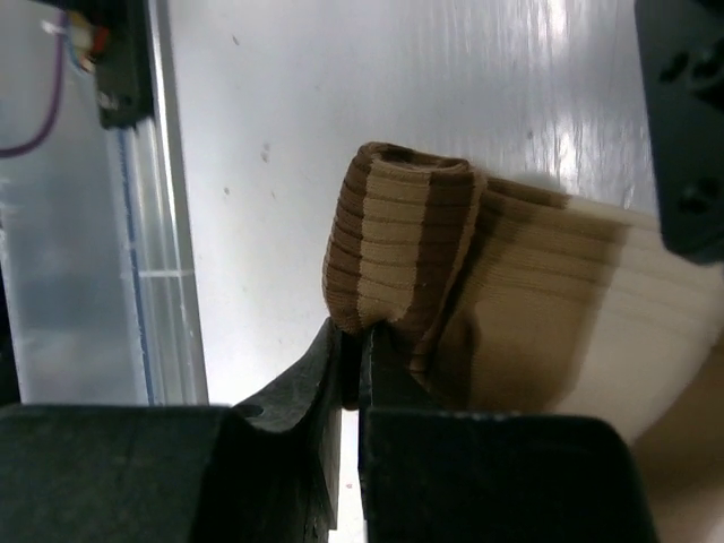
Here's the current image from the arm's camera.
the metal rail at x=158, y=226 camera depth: 11.9 inches.
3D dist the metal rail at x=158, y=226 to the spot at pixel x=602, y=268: 10.9 inches.
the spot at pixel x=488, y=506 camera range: 1.2 inches.
